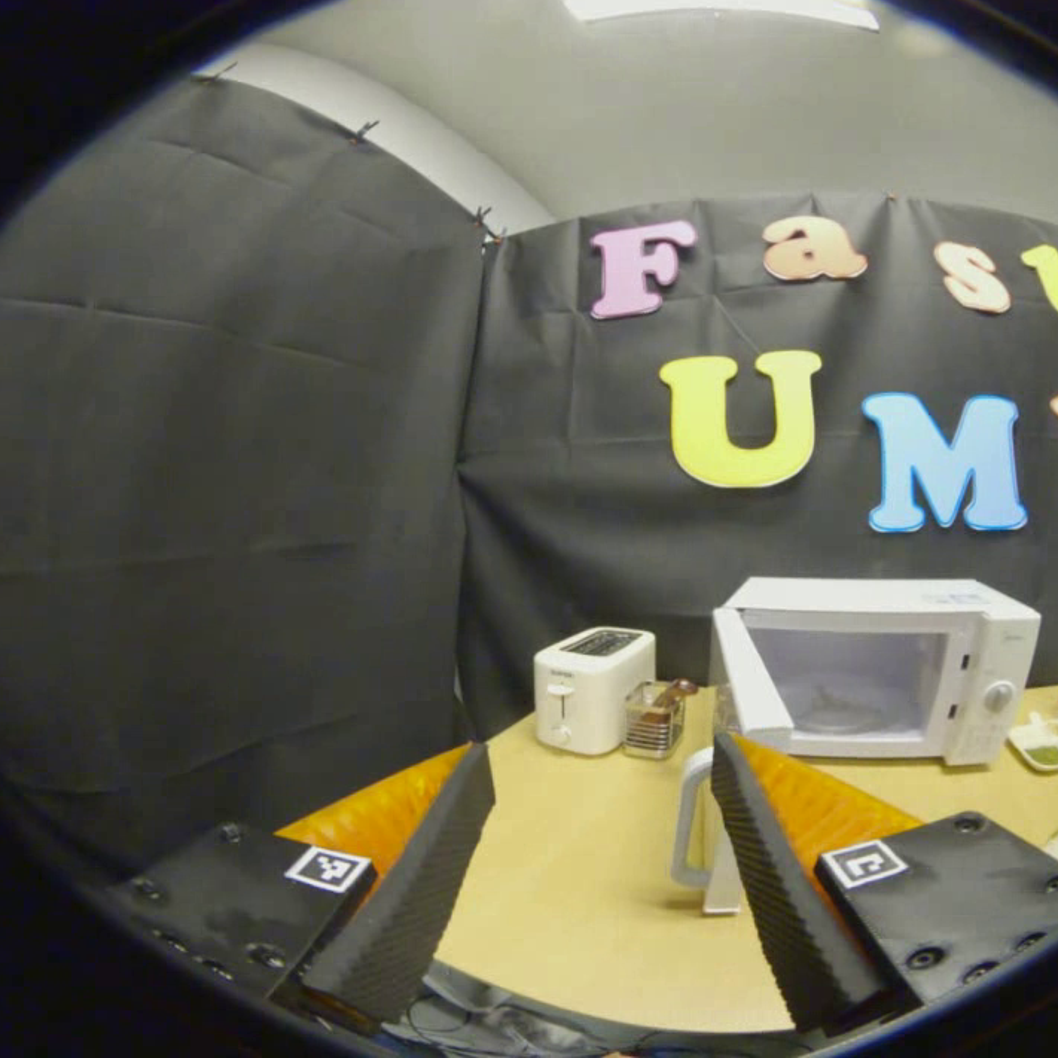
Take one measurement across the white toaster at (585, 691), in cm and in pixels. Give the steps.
Real span ≈ 14.4 cm
Edges: (534, 691), (630, 691)
Span in the image = 630 − 534 = 96 px
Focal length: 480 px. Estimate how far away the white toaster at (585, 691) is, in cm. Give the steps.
Depth = focal length × real span ÷ span in the image = 480 × 14.4 ÷ 96 = 72.0 cm
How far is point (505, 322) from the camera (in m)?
1.16
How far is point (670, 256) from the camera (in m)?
1.03
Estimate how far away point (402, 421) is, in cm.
94.9
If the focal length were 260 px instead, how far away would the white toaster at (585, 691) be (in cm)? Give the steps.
Depth = focal length × real span ÷ span in the image = 260 × 14.4 ÷ 96 = 39.0 cm
